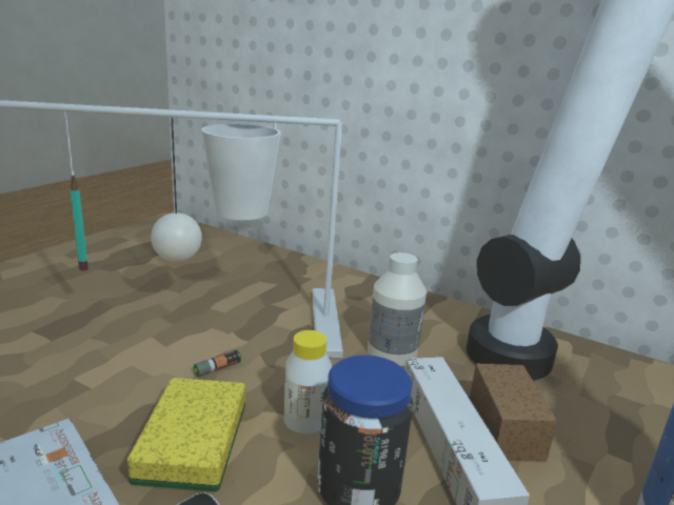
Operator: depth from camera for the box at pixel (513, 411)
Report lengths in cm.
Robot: The box at pixel (513, 411) sits about 48.7 cm away.
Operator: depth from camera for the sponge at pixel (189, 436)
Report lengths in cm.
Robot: The sponge at pixel (189, 436) sits about 46.0 cm away.
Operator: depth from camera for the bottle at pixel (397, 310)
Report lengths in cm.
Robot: The bottle at pixel (397, 310) sits about 59.9 cm away.
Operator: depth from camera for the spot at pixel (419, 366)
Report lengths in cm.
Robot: The spot at pixel (419, 366) sits about 56.0 cm away.
